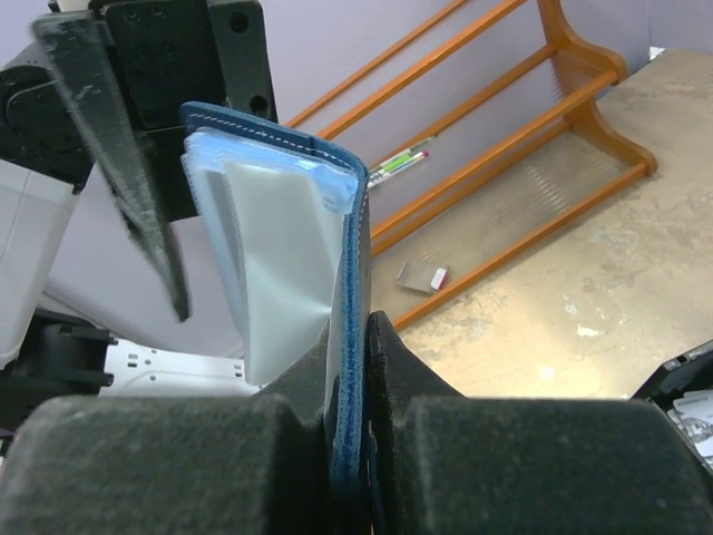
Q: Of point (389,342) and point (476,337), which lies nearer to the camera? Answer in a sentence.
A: Point (389,342) is in front.
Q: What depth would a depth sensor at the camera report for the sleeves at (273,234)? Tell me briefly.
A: Approximately 13.6 cm.
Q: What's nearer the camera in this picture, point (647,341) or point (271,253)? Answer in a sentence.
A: The nearer one is point (271,253).
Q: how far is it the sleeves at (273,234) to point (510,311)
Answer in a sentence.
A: I'd say 51.5 cm.
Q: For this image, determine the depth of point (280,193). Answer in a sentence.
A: I'd say 13.0 cm.
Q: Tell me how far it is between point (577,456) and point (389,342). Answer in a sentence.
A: The distance is about 8.2 cm.
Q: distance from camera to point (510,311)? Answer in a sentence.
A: It's roughly 59.3 cm from the lens.
